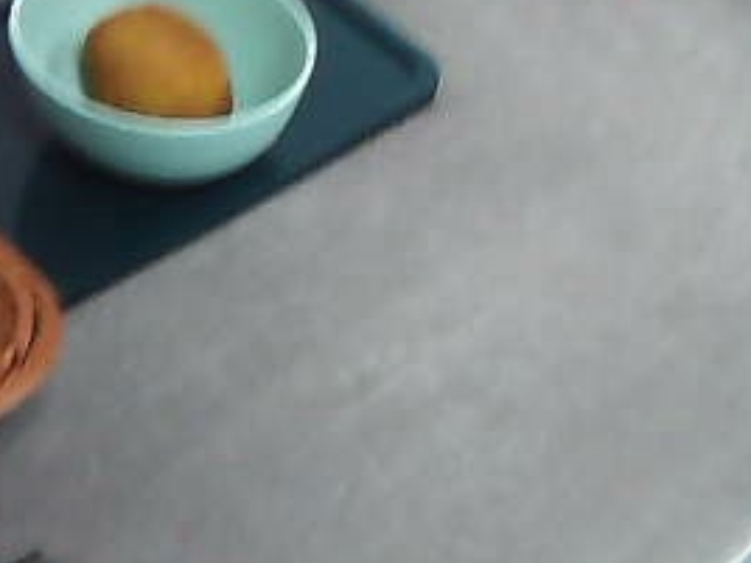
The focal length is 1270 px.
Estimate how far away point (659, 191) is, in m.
0.63
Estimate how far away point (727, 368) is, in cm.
55.7
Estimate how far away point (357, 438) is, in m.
0.48
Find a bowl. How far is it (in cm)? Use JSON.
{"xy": [186, 149], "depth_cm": 51.9}
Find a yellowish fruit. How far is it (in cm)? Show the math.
Position in the image: (158, 60)
Edges: (82, 61), (228, 61)
Size in the image = 228 − 82 = 146 px
Real size ≈ 5.9 cm
Depth = focal length × real size ÷ size in the image = 1270 × 5.9 ÷ 146 = 51.3 cm
